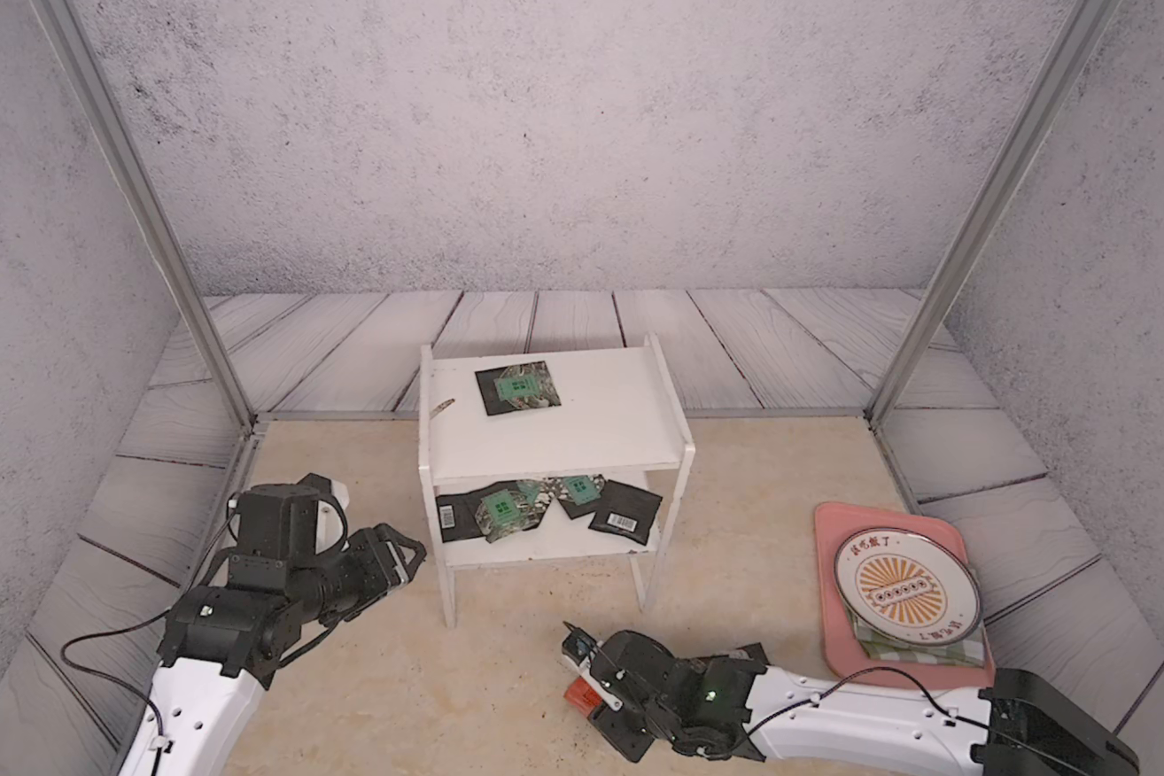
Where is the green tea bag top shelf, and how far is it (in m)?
(523, 385), 0.800 m
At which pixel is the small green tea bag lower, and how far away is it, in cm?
(579, 495), 91.0 cm
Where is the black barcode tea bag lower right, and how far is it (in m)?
(620, 510), 0.883 m
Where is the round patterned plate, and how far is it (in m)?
(904, 585), 0.986 m
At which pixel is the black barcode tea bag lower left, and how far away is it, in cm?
(455, 514), 89.1 cm
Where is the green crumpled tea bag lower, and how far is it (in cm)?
(518, 508), 88.7 cm
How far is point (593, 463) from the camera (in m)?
0.72
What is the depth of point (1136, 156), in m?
0.74
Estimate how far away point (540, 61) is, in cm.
83.8
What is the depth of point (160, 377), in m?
1.00
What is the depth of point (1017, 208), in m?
0.92
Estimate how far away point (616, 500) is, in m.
0.90
